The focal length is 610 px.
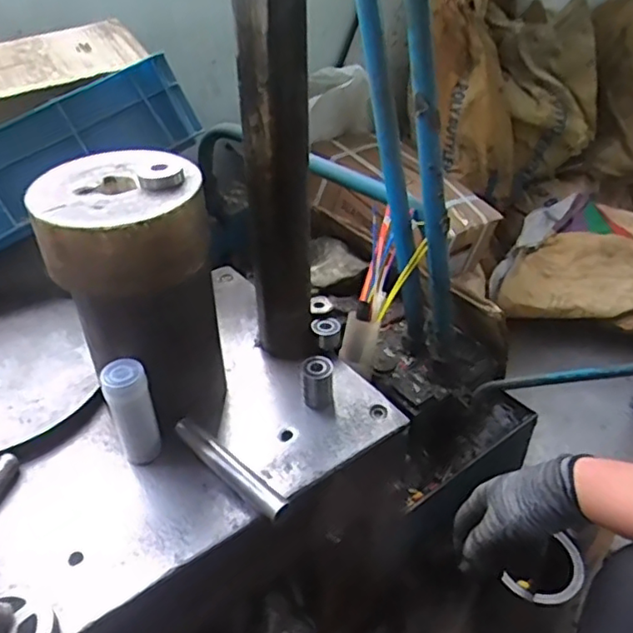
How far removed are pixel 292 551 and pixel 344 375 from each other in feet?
1.134

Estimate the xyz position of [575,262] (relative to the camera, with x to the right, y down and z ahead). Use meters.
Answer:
(0.644, -0.133, 1.515)

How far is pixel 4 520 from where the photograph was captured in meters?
0.574

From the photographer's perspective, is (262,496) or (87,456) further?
(87,456)

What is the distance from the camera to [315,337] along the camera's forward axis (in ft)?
2.408

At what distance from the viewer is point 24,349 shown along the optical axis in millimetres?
722

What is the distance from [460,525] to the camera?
635 millimetres

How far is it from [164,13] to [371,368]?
710 mm

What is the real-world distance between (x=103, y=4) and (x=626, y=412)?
1267mm

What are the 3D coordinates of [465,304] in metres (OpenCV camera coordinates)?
(0.209, -0.017, 0.859)

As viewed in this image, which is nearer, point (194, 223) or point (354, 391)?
point (194, 223)

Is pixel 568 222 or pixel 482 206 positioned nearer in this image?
pixel 482 206

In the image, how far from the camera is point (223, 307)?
2.645 feet

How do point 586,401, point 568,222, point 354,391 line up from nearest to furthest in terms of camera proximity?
1. point 354,391
2. point 586,401
3. point 568,222

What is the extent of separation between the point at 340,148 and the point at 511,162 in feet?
1.496

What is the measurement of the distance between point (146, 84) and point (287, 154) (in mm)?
325

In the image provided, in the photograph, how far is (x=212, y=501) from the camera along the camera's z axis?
0.578m

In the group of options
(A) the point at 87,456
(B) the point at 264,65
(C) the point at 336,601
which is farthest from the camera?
(C) the point at 336,601

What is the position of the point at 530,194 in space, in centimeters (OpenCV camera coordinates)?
(56.5, -32.3, 161.4)

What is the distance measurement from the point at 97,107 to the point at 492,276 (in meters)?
1.007

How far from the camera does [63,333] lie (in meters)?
0.744

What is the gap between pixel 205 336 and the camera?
0.630m

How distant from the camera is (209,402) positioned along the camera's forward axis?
65.3cm
